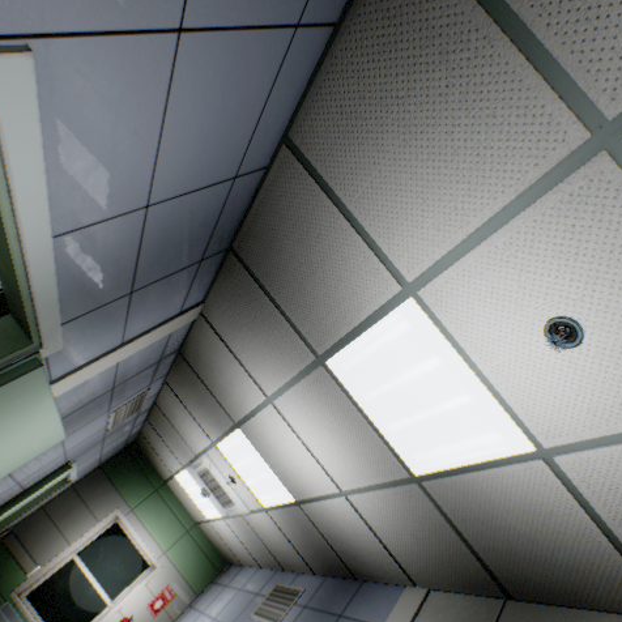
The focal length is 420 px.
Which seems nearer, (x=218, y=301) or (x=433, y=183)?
(x=433, y=183)

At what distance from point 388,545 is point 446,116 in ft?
10.7

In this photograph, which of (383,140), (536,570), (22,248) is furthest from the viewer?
(536,570)

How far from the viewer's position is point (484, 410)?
203 centimetres

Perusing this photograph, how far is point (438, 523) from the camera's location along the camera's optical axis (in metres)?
2.77

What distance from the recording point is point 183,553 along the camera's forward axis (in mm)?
8039

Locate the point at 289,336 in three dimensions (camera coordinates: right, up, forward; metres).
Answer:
(-0.14, -0.18, 2.93)

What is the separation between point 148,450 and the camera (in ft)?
26.4

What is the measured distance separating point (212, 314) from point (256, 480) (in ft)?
7.45

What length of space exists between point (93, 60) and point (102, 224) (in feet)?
2.49

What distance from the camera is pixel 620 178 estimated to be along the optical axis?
122 cm

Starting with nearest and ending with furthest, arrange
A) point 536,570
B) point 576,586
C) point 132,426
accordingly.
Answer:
point 576,586 → point 536,570 → point 132,426

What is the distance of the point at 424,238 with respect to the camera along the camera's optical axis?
1.81 m

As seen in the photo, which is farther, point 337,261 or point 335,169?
point 337,261

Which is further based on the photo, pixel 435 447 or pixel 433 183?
pixel 435 447

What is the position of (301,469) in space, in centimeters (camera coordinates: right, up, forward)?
(-7, -145, 386)

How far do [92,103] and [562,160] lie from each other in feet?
4.80

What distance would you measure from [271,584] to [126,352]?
171 inches

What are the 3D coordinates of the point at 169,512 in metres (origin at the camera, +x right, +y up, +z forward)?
(-2.66, -3.85, 8.24)

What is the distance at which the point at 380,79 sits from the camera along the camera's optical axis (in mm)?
1608

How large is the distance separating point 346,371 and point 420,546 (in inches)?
61.2

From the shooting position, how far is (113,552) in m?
7.79

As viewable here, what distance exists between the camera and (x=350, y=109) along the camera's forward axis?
5.78ft
